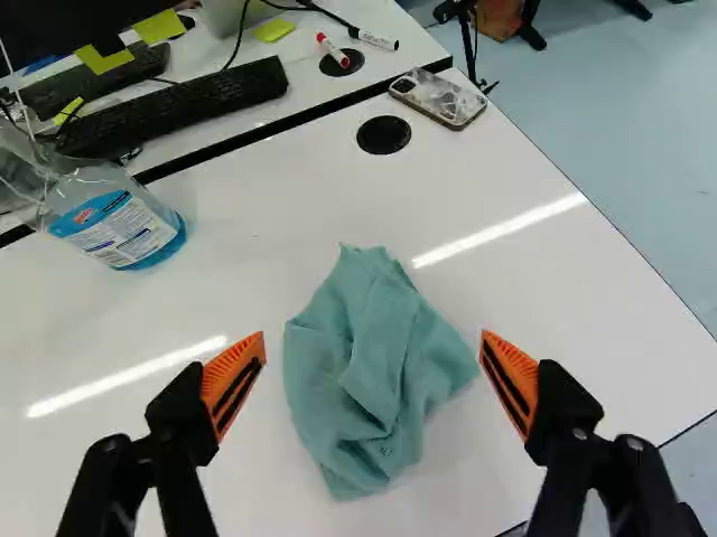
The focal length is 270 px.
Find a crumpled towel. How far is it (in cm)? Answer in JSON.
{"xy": [370, 374], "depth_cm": 23.8}
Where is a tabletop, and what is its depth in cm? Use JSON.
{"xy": [269, 446], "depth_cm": 26.4}
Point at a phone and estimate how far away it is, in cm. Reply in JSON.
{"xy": [439, 100], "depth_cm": 44.5}
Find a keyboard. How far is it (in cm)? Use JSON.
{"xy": [179, 106], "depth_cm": 47.2}
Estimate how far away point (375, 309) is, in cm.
27.1
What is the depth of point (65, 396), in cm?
31.0
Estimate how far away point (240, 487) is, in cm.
25.0
